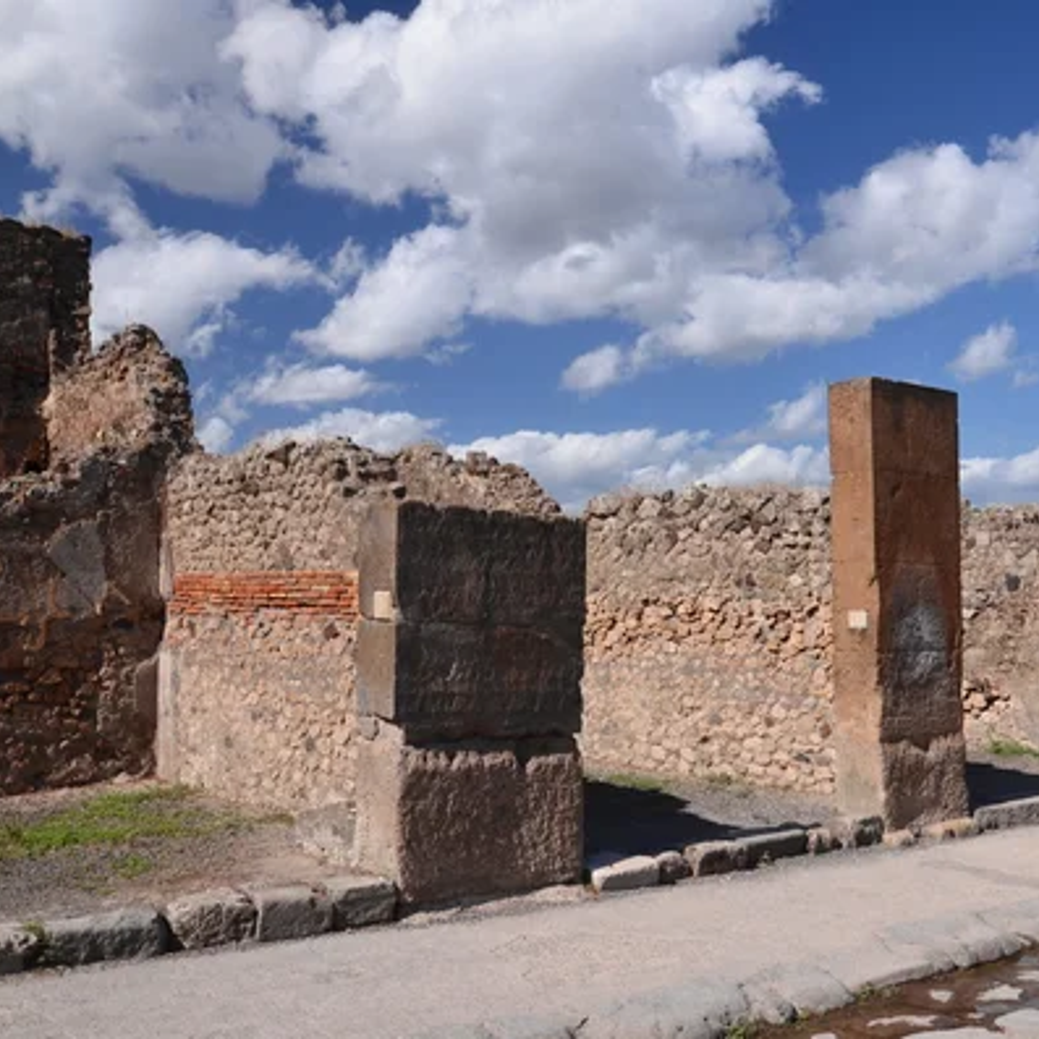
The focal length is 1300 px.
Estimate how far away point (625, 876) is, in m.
7.156
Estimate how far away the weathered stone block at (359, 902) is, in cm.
626.6
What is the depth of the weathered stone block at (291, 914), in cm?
607.4
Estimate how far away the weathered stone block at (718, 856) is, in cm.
759.0
